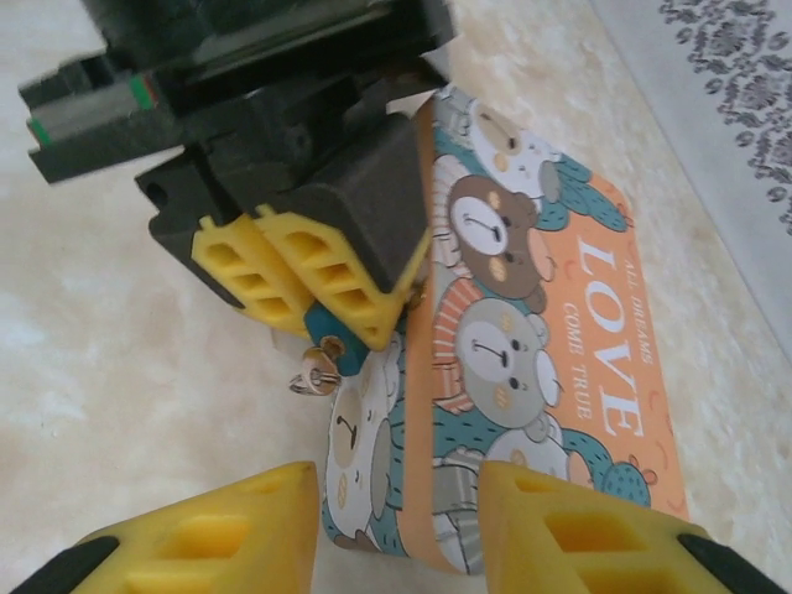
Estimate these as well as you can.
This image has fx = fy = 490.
Could you work out how far sideways the hand must move to line up with the bear-printed box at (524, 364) (centimeters)?
4.2 centimetres right
How far ahead along the tool axis is the bear-printed box from the TCP (centimeters)?
6.9 centimetres
